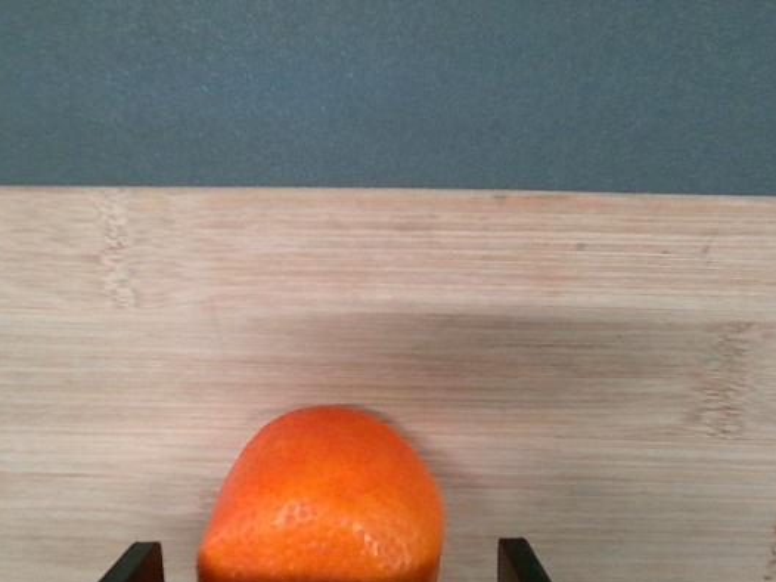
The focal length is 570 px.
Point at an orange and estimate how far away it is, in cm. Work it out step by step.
Position in the image: (323, 539)
Edges: (209, 522), (437, 568)
Apparent span = √((437 − 209)² + (568 − 522)²) = 233 px
Real span ≈ 5.9 cm
Distance from the camera = focal length × real span ÷ apparent span = 570 × 5.9 ÷ 233 = 14.4 cm
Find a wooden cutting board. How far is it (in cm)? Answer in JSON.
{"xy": [605, 368], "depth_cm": 17.2}
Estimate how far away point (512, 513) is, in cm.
18.7
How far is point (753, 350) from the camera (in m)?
0.169
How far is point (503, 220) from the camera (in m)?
0.162
